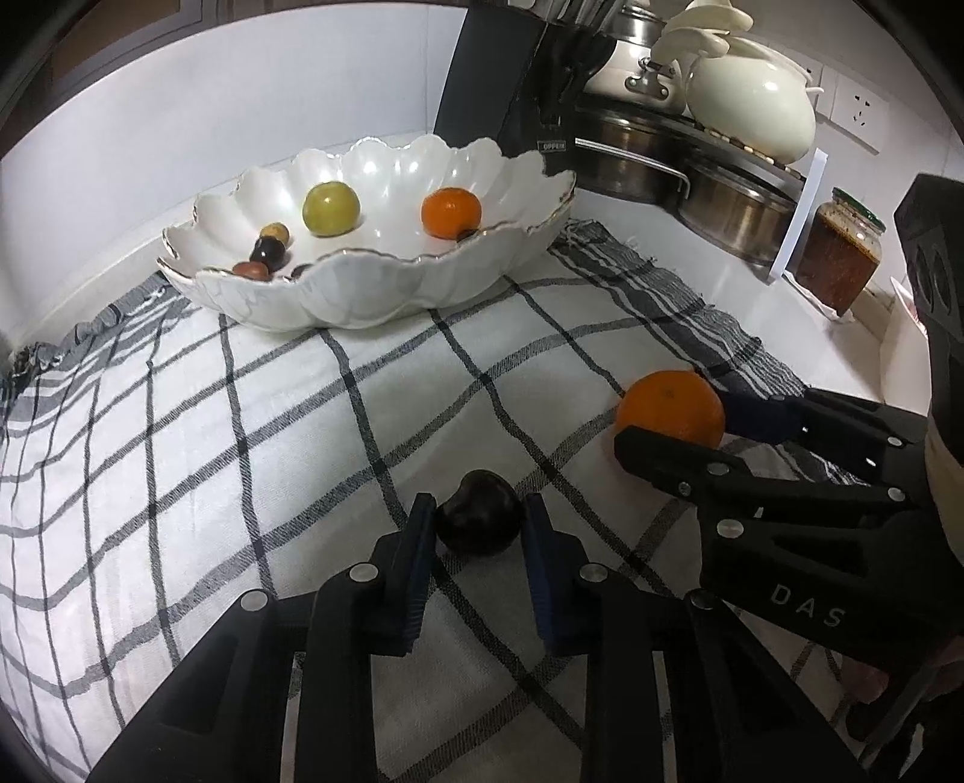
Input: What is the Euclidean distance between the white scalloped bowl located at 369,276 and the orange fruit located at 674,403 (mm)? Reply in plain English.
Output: From the white scalloped bowl located at 369,276 to the orange fruit located at 674,403 it is 126 millimetres.
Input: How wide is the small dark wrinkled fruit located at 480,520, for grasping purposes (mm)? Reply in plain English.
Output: The width of the small dark wrinkled fruit located at 480,520 is 24 millimetres.
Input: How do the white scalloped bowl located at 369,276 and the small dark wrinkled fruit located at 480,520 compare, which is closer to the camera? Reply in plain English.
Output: Out of the white scalloped bowl located at 369,276 and the small dark wrinkled fruit located at 480,520, closest to the camera is the small dark wrinkled fruit.
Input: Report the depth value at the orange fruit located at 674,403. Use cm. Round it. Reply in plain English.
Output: Looking through the camera, the orange fruit located at 674,403 is about 13 centimetres away.
